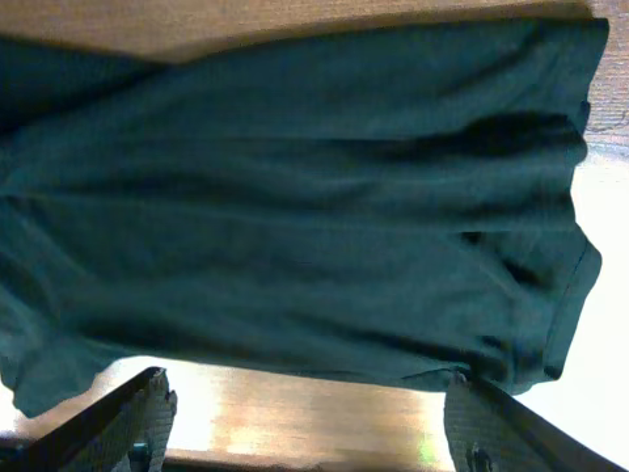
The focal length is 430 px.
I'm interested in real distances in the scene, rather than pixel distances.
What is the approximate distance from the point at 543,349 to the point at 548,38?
0.224m

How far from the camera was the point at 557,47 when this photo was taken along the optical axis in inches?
9.72

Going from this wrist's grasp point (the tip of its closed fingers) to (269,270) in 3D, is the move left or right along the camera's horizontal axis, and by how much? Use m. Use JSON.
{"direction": "left", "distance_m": 0.035}

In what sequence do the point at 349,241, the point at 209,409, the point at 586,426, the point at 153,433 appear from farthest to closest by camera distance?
the point at 209,409 > the point at 586,426 > the point at 349,241 > the point at 153,433

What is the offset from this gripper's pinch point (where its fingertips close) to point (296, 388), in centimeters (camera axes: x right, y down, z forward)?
(-1.5, 10.8, 30.2)

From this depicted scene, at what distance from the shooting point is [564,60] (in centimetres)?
24.8

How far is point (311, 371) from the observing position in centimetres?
37.8

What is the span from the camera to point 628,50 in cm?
25.6

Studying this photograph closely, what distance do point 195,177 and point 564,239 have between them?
0.875ft

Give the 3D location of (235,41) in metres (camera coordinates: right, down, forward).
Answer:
(-0.054, -0.133, 0.287)

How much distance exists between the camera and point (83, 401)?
1.467 feet

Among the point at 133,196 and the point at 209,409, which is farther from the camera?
the point at 209,409

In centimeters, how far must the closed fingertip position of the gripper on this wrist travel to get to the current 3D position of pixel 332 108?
22.2

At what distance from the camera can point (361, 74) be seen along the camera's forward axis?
274 millimetres

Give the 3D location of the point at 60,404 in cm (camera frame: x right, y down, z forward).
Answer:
(-27.5, 18.2, 45.3)

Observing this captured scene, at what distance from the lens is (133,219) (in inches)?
13.68

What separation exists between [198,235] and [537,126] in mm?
254

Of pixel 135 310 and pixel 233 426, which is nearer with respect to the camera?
pixel 135 310

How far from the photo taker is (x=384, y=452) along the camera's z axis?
1.348 feet

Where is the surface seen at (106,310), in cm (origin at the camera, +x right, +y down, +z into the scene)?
(-19.0, 6.8, 38.4)

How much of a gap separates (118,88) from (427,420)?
14.85 inches

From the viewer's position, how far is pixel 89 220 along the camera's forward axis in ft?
1.160

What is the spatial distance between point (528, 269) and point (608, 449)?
0.646 ft

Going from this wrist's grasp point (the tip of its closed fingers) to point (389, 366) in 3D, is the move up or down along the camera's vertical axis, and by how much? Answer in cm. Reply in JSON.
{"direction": "down", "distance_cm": 7.5}

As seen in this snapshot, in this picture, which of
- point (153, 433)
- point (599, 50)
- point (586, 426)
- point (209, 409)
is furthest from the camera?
point (209, 409)

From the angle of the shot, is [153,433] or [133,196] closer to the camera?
[153,433]

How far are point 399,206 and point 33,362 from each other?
37.7cm
